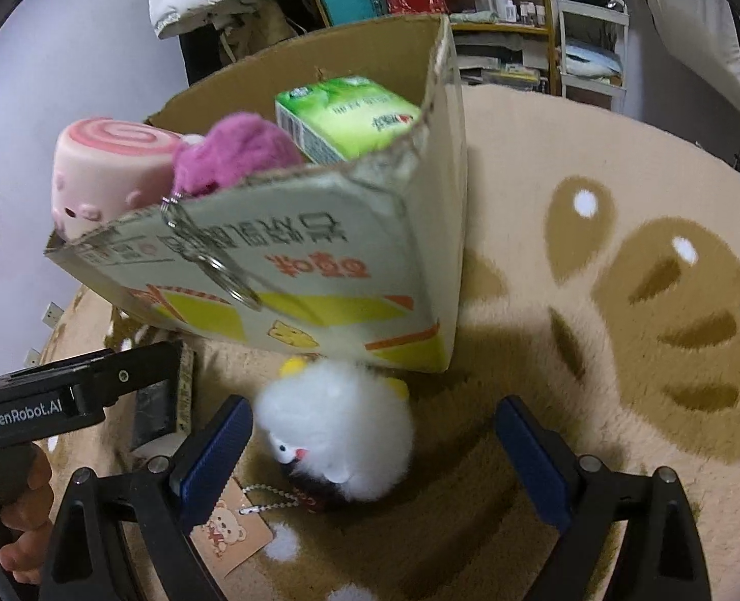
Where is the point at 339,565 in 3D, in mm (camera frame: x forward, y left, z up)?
(100, 14, -115)

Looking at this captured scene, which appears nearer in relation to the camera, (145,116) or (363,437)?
(363,437)

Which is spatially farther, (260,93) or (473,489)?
(260,93)

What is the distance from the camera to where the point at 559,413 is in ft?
0.356

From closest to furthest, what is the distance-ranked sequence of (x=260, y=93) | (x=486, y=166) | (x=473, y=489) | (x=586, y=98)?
(x=473, y=489) → (x=260, y=93) → (x=486, y=166) → (x=586, y=98)

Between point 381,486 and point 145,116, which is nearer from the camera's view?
point 381,486

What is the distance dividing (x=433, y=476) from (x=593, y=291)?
0.117 meters

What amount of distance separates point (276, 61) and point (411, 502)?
24.6cm

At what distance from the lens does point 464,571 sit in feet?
0.282

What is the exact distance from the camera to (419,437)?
0.400 ft

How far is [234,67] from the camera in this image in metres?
0.150

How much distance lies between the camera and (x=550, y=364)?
0.120 m

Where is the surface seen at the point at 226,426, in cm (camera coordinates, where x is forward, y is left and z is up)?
(8.7, 4.6, -4.0)

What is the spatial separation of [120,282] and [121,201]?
0.049 metres

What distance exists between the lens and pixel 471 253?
16.4 cm

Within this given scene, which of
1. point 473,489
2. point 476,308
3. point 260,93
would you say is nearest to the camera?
point 473,489

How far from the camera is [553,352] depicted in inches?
4.83

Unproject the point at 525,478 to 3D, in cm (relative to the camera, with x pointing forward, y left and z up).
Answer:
(7.8, -4.9, -5.6)

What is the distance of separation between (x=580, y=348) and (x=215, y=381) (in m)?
0.195

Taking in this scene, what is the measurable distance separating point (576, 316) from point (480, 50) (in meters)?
0.999

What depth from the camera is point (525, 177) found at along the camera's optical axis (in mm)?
187

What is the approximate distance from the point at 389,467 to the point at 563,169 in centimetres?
22.2

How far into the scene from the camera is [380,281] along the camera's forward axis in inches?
2.91
